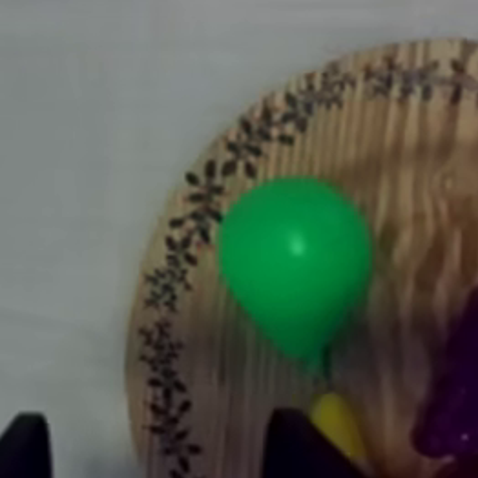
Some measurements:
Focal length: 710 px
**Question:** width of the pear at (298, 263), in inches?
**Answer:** roughly 3.0 in

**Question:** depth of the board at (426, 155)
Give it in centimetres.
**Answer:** roughly 33.3 cm

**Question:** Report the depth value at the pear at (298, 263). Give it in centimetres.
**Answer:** roughly 30.5 cm

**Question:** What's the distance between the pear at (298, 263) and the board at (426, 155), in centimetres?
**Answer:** roughly 9.9 cm

